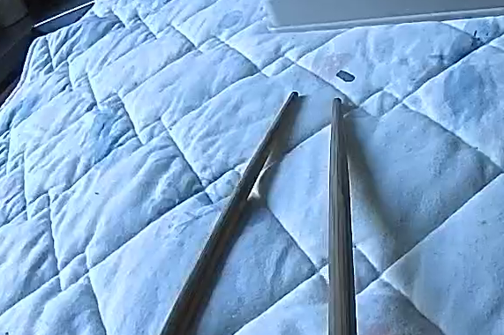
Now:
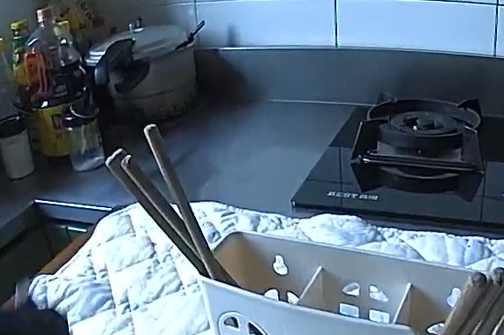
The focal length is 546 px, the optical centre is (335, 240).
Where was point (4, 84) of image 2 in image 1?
out of view
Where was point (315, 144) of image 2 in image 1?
out of view
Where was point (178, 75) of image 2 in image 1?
out of view
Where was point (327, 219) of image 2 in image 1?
out of view
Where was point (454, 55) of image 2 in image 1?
out of view
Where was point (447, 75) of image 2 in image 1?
out of view
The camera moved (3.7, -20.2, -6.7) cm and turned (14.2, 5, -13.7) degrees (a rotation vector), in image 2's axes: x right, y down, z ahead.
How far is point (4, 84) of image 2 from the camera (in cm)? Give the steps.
Same point in image 1: out of view, so can't triangulate
Estimated depth ≈ 91.8 cm
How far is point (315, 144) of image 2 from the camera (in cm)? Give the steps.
Same point in image 1: out of view, so can't triangulate
Estimated depth ≈ 94.9 cm
